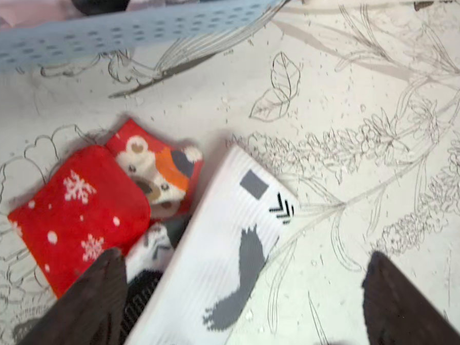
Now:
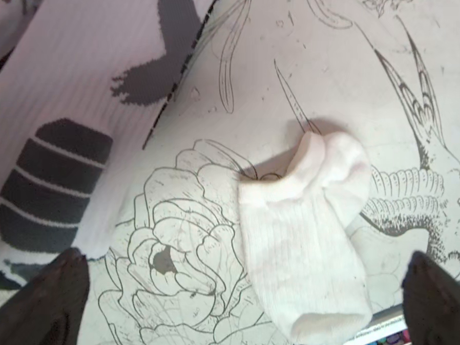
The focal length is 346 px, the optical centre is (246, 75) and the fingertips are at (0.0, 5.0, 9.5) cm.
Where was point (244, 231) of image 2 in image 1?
out of view
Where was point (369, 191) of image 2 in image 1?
out of view
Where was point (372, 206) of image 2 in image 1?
out of view
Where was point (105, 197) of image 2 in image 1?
out of view
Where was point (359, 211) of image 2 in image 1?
out of view
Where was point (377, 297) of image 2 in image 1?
out of view
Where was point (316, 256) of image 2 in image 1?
out of view
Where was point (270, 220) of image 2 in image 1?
out of view
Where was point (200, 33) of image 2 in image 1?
[262, 268]
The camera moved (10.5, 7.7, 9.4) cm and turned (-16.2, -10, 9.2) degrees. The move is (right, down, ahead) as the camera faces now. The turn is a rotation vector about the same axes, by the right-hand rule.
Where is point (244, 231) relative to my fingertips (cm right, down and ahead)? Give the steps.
In image 1: out of view, so can't triangulate
Depth ≈ 19.9 cm
Right of the camera ≈ -0.1 cm
Down from the camera ≈ 8.4 cm
From the fingertips = (right, down, depth) - fingertips = (-0.1, 8.4, 19.9) - (0.0, 5.0, 9.5) = (-0.1, 3.4, 10.4) cm
If I closed now, would that point be between the fingertips? no
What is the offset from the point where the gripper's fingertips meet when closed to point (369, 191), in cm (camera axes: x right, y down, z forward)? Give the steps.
In image 1: out of view, so can't triangulate
Depth ≈ 19.2 cm
Right of the camera ≈ 6.9 cm
Down from the camera ≈ 6.0 cm
From the fingertips = (right, down, depth) - fingertips = (6.9, 6.0, 19.2) - (0.0, 5.0, 9.5) = (6.9, 1.0, 9.7) cm
If I closed now, would that point be between the fingertips? no
